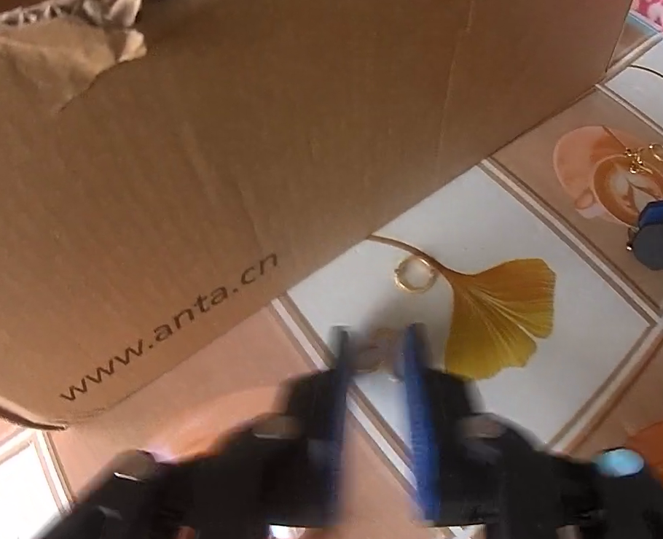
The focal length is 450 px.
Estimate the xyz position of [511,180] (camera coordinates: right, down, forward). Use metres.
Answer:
(0.068, -0.033, 0.158)

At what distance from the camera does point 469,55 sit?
108 millimetres

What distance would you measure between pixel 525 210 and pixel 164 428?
0.142 meters

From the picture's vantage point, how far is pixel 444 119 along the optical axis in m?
0.125

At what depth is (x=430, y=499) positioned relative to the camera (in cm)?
7.0

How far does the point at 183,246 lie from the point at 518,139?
141 mm

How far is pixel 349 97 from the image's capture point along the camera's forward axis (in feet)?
0.307

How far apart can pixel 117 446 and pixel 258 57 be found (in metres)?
0.116

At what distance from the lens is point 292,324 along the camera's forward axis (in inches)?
5.37

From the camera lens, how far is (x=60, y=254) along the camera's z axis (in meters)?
0.075

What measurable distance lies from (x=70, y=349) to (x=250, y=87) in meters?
0.074

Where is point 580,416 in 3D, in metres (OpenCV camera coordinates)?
(0.072, 0.045, 0.112)

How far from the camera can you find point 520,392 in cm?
11.9

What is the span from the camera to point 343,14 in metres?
0.074

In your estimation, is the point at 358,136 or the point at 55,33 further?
the point at 358,136

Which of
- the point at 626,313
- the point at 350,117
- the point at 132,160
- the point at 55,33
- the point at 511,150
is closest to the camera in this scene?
the point at 55,33

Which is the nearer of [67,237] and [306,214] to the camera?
[67,237]
